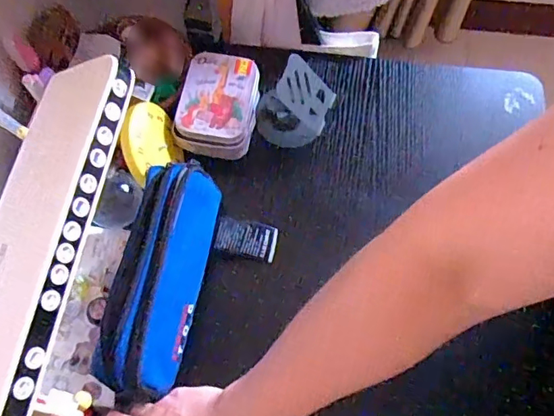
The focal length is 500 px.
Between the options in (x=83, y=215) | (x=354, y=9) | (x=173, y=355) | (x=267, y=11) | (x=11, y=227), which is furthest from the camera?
(x=354, y=9)

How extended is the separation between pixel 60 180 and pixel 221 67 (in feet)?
1.07

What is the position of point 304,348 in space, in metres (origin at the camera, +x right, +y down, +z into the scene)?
(0.020, 0.104, 0.372)

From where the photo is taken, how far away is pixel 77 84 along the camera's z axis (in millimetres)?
279

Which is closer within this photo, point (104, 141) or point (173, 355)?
point (104, 141)

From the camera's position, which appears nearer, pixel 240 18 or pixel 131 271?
pixel 131 271

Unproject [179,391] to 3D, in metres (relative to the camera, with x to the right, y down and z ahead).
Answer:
(-0.088, 0.165, 0.454)

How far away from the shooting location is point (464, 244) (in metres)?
0.28

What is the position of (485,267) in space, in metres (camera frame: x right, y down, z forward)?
(0.114, 0.033, 0.276)

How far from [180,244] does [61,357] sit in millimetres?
153

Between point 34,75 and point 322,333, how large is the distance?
34.7 centimetres

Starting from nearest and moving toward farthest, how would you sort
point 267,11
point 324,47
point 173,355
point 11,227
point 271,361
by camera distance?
point 11,227 → point 271,361 → point 173,355 → point 267,11 → point 324,47

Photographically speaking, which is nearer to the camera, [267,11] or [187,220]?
[187,220]

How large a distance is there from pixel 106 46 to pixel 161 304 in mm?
293

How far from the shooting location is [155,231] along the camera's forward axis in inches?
20.27

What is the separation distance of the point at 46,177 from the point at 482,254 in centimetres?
24.5

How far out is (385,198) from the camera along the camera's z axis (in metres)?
0.61

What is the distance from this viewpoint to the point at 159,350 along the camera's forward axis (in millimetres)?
487

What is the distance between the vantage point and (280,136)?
23.56 inches

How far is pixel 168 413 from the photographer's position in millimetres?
435

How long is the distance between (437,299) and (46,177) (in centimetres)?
23.9

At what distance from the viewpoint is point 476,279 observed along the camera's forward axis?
284 mm

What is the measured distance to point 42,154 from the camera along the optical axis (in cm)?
28.1
